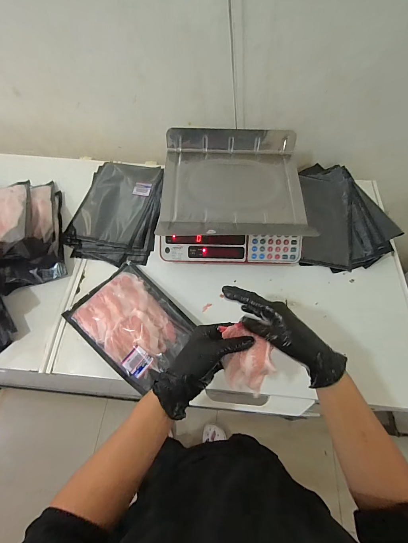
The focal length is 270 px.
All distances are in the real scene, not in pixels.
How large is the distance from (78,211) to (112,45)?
43.0 centimetres

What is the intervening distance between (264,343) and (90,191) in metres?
0.691

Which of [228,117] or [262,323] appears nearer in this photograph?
[262,323]

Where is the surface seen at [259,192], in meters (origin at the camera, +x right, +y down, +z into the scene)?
(0.138, -0.197, 0.675)

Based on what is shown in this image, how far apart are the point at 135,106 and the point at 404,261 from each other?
1.167 metres

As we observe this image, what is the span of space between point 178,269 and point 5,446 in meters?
1.463

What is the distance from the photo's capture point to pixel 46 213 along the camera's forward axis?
0.707 meters

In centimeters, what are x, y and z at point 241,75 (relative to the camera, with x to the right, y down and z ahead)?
(9.3, -49.3, 68.1)

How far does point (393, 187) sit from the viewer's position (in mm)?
985

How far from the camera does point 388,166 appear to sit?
3.117ft

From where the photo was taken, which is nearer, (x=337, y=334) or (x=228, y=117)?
(x=337, y=334)

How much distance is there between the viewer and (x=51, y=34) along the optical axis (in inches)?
27.08

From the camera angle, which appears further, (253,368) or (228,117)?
(228,117)

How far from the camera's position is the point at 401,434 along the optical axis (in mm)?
1189

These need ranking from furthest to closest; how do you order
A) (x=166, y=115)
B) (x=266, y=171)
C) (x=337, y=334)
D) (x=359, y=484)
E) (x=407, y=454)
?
(x=407, y=454)
(x=166, y=115)
(x=266, y=171)
(x=337, y=334)
(x=359, y=484)

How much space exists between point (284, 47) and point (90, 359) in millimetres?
833

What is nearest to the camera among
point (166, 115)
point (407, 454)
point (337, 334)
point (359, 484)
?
point (359, 484)

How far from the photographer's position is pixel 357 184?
802 mm

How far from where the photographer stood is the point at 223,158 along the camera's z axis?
738 mm

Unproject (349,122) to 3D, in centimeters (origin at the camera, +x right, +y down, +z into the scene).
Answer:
(41.0, -42.1, 76.4)

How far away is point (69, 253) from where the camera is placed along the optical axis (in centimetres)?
69.7

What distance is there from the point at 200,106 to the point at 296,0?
30.5 centimetres

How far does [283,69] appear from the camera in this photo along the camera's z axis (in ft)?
2.213
